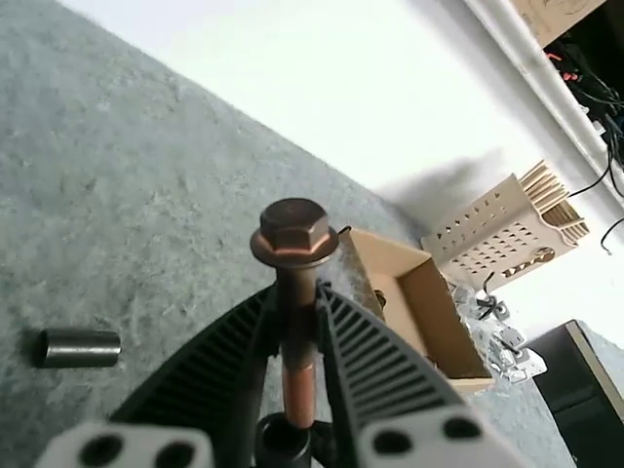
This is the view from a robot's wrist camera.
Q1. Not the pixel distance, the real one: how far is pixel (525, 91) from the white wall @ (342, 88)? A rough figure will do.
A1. 241 mm

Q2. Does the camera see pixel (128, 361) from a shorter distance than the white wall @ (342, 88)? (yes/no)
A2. yes

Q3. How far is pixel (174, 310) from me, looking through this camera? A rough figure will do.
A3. 267 mm

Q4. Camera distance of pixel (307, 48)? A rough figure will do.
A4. 453 mm

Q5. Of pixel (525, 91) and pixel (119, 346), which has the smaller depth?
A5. pixel (119, 346)

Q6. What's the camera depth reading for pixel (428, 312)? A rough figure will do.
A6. 486 mm

